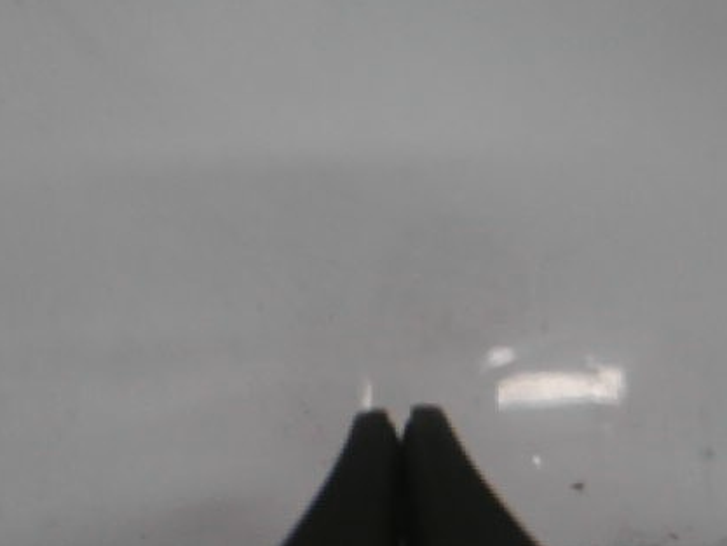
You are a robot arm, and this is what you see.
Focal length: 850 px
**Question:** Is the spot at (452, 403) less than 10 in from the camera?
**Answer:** yes

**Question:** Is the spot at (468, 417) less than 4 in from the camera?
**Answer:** no

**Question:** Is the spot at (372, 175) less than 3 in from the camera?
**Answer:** no

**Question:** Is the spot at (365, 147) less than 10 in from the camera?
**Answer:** yes

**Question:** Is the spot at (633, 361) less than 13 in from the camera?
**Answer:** yes

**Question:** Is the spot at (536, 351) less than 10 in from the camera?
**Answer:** yes

